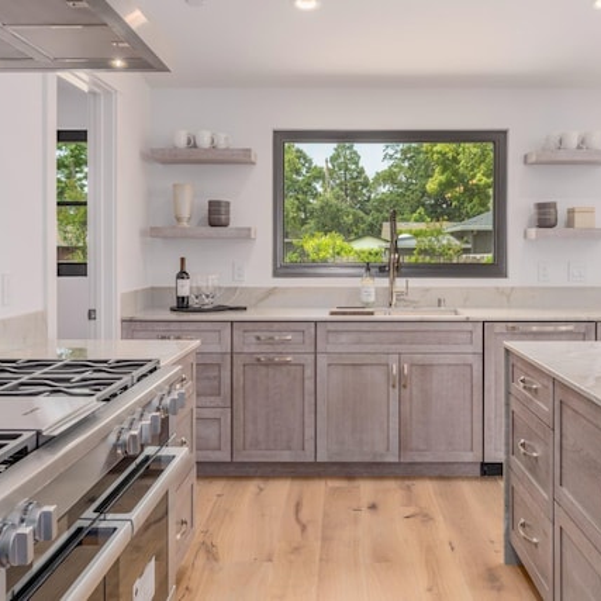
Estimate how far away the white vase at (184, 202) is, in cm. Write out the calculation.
Edges: (182, 183), (182, 226)
Real size ≈ 26.4 cm
Apparent size = 226 - 183 = 43 px
Focal length ≈ 710 px
Distance = focal length × real size / apparent size = 710 × 26.4 / 43 = 435.9 cm
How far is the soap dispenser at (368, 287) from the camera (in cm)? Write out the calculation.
Edges: (368, 262), (368, 306)
Real size ≈ 27.2 cm
Apparent size = 306 - 262 = 44 px
Distance = focal length × real size / apparent size = 710 × 27.2 / 44 = 438.9 cm
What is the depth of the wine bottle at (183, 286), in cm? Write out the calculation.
Edges: (182, 256), (182, 309)
Real size ≈ 31.4 cm
Apparent size = 309 - 256 = 53 px
Distance = focal length × real size / apparent size = 710 × 31.4 / 53 = 420.6 cm
